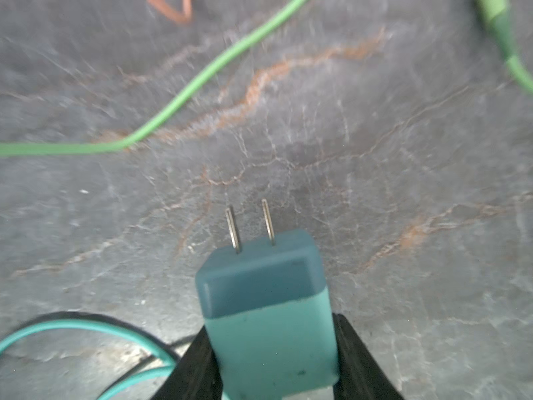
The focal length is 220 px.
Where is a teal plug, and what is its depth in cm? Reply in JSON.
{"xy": [261, 284], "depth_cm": 6.7}
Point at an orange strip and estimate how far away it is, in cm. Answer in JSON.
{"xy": [181, 18], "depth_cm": 12.0}
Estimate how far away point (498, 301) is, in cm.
12.3
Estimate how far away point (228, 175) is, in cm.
11.9
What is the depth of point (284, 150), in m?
0.120
